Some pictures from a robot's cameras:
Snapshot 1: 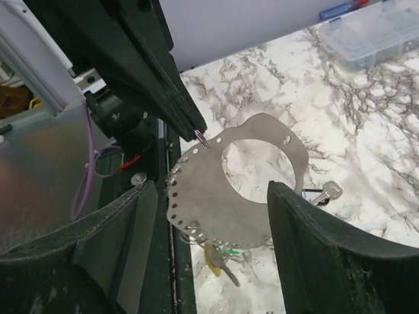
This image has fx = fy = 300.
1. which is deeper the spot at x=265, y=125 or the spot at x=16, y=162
spot at x=16, y=162
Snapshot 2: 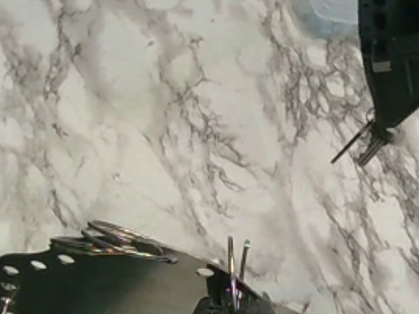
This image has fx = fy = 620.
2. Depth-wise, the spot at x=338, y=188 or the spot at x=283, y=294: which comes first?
spot at x=283, y=294
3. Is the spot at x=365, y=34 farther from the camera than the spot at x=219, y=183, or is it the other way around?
spot at x=219, y=183
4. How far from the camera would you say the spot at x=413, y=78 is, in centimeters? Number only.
35.9
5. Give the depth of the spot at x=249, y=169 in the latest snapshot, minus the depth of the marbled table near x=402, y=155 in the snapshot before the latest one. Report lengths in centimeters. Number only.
12.2
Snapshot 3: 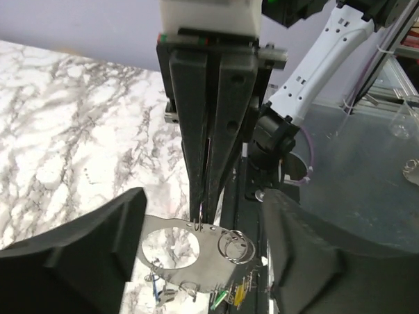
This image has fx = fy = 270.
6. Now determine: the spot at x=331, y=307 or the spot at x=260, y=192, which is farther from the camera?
spot at x=260, y=192
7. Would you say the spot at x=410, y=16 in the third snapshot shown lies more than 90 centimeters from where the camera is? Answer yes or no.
no
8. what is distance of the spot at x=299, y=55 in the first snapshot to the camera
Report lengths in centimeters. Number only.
63.1
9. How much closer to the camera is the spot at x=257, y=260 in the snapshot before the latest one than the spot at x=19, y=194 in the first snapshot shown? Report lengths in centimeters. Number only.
15.8
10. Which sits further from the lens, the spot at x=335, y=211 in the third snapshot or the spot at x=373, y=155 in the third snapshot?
spot at x=373, y=155 in the third snapshot
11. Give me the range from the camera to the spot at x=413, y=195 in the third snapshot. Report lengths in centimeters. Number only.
59.6
